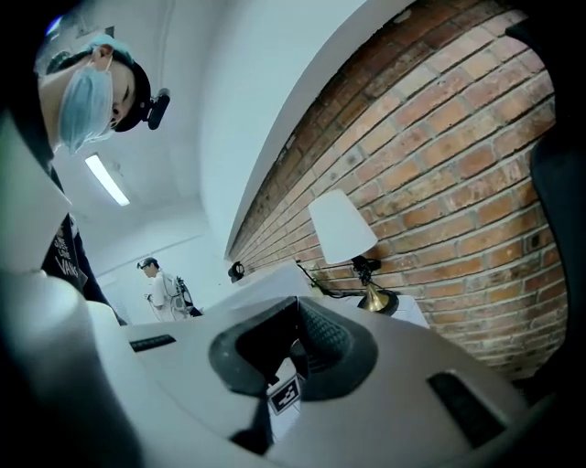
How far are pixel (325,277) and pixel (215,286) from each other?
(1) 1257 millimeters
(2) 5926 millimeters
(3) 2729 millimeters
(3) 2729 millimeters
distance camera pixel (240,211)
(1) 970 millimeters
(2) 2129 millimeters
(1) 970 millimeters
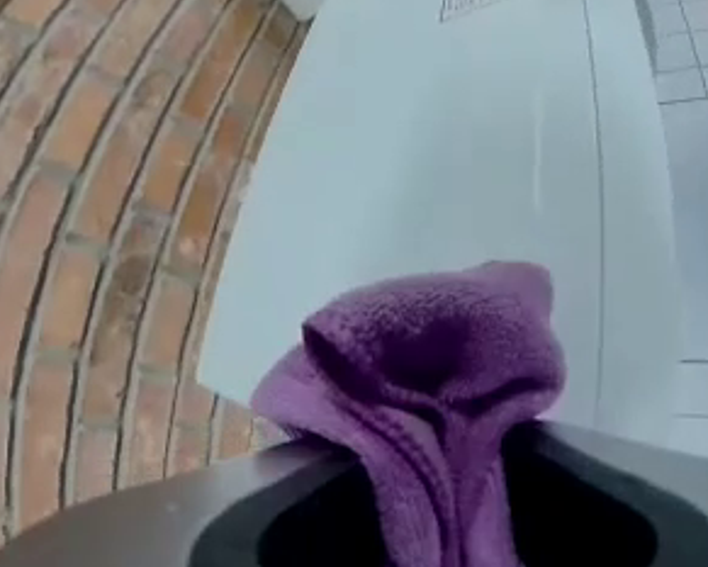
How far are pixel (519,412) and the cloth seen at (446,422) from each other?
20 millimeters
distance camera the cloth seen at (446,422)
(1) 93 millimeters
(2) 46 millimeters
(1) 93 millimeters
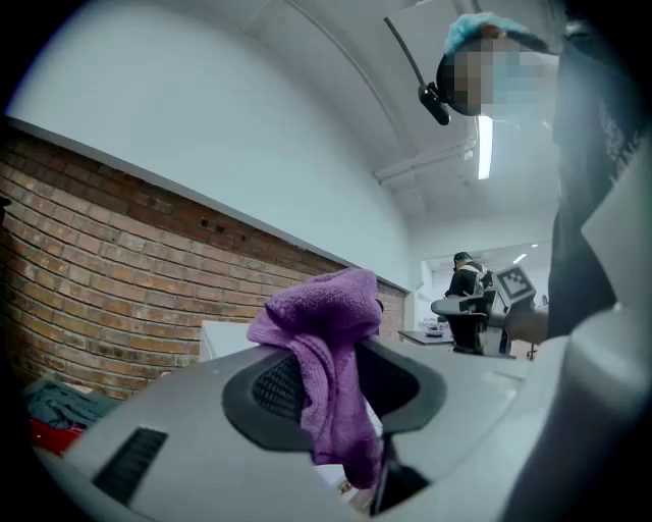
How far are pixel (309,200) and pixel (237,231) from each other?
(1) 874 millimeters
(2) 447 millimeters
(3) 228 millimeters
(2) 447 millimeters
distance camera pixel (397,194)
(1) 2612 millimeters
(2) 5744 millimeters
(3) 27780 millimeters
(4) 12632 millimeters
(1) 2612 millimeters
